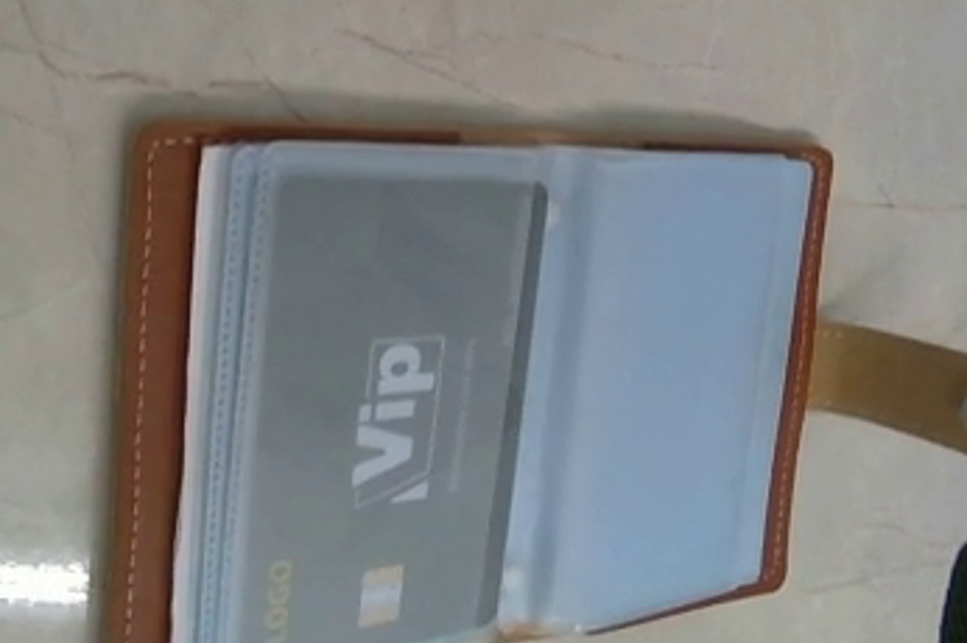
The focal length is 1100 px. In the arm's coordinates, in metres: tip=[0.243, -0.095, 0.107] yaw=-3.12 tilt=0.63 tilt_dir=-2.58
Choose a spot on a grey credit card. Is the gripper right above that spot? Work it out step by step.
Grey credit card: pixel (398, 280)
Going straight down, the gripper lands at: (88, 338)
Error right in the picture ≈ 0.049 m
Error up in the picture ≈ 0.005 m
Picture right, in the arm's axes = (cos(yaw), sin(yaw)) = (cos(-3.12), sin(-3.12)) = (-1.000, -0.022)
Picture up, in the arm's axes = (-sin(yaw), cos(yaw)) = (0.022, -1.000)
Move = error right × picture right + error up × picture up = 0.049 × (-1.000, -0.022) + 0.005 × (0.022, -1.000) = (-0.049, -0.006) m
Goal = tip + move = (0.243, -0.095) + (-0.049, -0.006) = (0.194, -0.101) m
Distance to move = √((-0.049)² + (-0.006)²) = 0.049 m
Lined up (within 0.02 m)? 0.049 ≥ 0.02, so no
